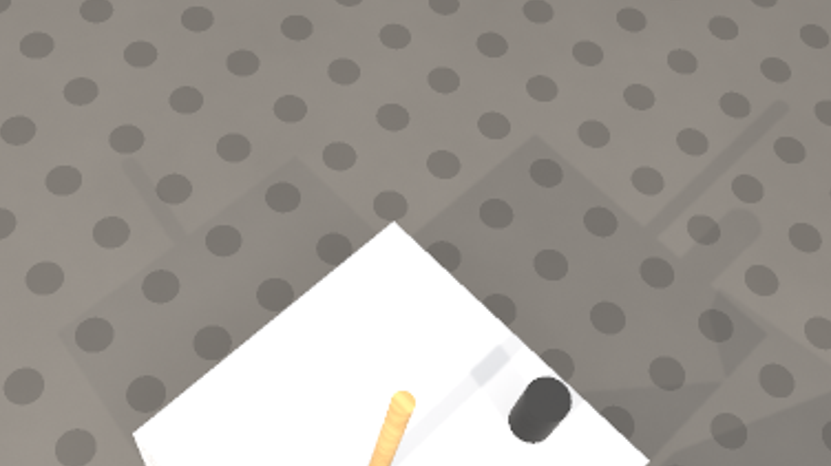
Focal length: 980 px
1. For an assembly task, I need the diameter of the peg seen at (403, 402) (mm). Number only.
5
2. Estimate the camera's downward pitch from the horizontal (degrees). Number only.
60
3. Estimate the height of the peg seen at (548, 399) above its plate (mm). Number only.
19
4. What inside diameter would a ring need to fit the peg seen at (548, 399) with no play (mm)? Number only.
13
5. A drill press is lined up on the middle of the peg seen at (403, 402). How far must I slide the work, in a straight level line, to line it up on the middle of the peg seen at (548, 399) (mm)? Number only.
47
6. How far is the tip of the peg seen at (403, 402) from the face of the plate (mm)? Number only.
59
